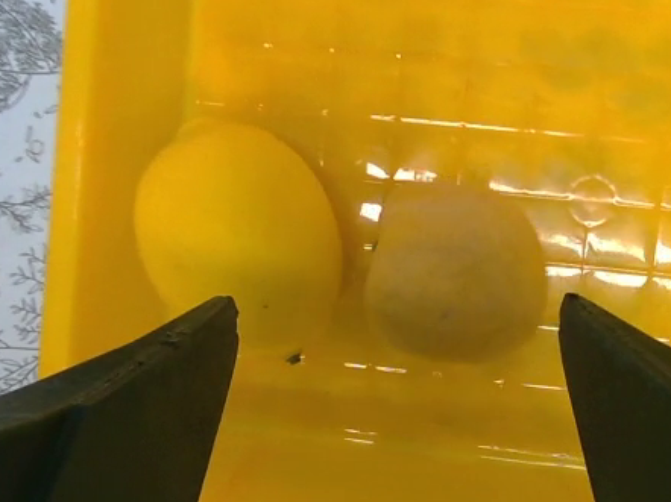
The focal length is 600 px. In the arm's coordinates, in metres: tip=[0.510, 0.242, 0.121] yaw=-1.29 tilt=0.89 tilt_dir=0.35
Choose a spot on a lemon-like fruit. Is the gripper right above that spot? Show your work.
Lemon-like fruit: at (236, 220)
Going straight down, the gripper lands at: (419, 286)
Error right in the image ≈ -0.054 m
Error up in the image ≈ 0.024 m
Image right, in the arm's axes = (cos(yaw), sin(yaw)) = (cos(-1.29), sin(-1.29)) = (0.277, -0.961)
Image up, in the arm's axes = (-sin(yaw), cos(yaw)) = (0.961, 0.277)
Move = error right × image right + error up × image up = -0.054 × (0.277, -0.961) + 0.024 × (0.961, 0.277) = (0.008, 0.059) m
New position = tip + move = (0.510, 0.242) + (0.008, 0.059) = (0.518, 0.301) m
Length of the move = √(0.008² + 0.059²) = 0.060 m
Lined up (within 0.02 m)? 0.060 ≥ 0.02, so no
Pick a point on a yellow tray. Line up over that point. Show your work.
Yellow tray: at (642, 41)
Going straight down, the gripper lands at: (419, 286)
Error right in the image ≈ 0.088 m
Error up in the image ≈ 0.097 m
Image right, in the arm's axes = (cos(yaw), sin(yaw)) = (cos(-1.29), sin(-1.29)) = (0.277, -0.961)
Image up, in the arm's axes = (-sin(yaw), cos(yaw)) = (0.961, 0.277)
Move = error right × image right + error up × image up = 0.088 × (0.277, -0.961) + 0.097 × (0.961, 0.277) = (0.118, -0.058) m
New position = tip + move = (0.510, 0.242) + (0.118, -0.058) = (0.628, 0.184) m
Length of the move = √(0.118² + (-0.058)²) = 0.131 m
Lined up already (within 0.02 m)? 0.131 ≥ 0.02, so no
